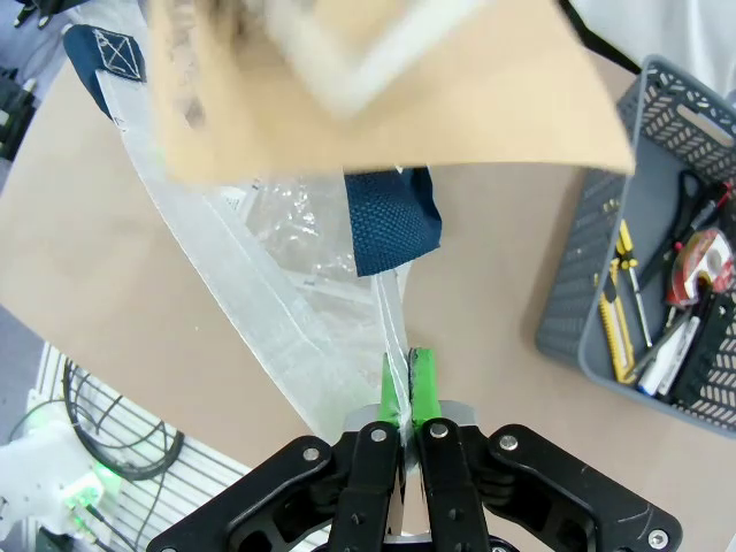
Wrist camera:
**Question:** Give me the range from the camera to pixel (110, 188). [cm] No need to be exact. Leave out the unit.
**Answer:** 43

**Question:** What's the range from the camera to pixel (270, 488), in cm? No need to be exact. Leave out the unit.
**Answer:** 9

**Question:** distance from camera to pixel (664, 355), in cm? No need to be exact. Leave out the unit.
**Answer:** 36

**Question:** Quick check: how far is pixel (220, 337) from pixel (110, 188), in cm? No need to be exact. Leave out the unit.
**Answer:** 24

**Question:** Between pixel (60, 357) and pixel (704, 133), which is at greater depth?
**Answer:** pixel (60, 357)

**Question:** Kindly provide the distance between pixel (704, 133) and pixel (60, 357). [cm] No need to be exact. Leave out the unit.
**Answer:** 97

